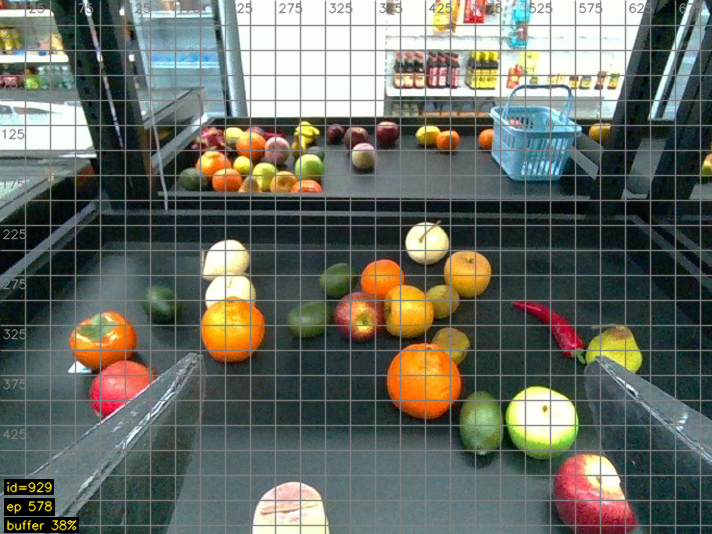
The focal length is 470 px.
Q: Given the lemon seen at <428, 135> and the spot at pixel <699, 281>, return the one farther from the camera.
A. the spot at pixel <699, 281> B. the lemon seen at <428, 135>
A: B. the lemon seen at <428, 135>
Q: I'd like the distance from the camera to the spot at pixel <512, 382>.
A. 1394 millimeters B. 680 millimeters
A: B. 680 millimeters
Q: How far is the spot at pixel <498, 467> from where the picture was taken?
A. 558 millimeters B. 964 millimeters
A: A. 558 millimeters
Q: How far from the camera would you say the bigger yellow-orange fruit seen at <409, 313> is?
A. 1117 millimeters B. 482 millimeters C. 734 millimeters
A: C. 734 millimeters
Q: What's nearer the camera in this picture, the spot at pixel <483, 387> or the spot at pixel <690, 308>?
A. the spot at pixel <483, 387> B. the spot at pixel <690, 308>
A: A. the spot at pixel <483, 387>
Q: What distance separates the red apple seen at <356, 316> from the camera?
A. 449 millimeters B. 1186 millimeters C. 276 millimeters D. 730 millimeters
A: D. 730 millimeters
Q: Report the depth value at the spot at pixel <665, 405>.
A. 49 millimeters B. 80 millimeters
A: B. 80 millimeters
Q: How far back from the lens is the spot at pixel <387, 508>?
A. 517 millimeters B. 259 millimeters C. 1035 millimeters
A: A. 517 millimeters
